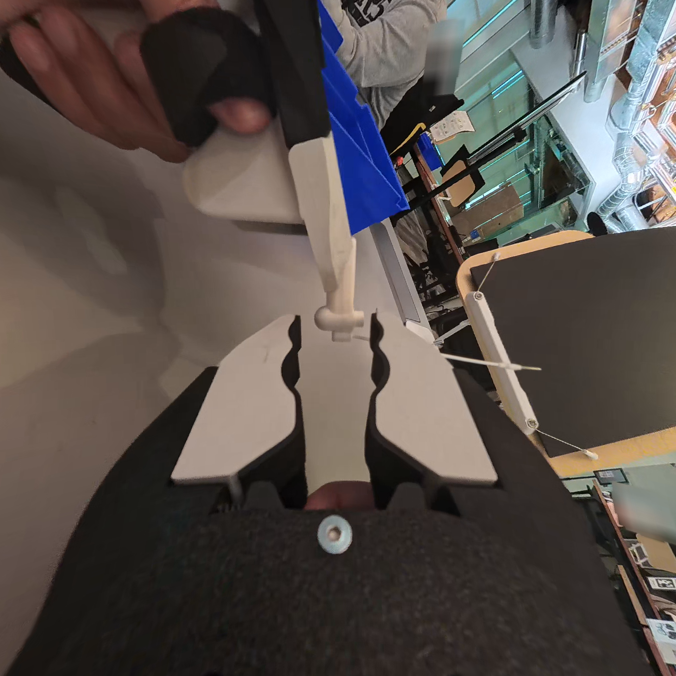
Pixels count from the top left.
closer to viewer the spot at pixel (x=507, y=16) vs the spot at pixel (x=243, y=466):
The spot at pixel (x=243, y=466)
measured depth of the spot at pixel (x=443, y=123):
303 cm
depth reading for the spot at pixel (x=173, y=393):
16 cm
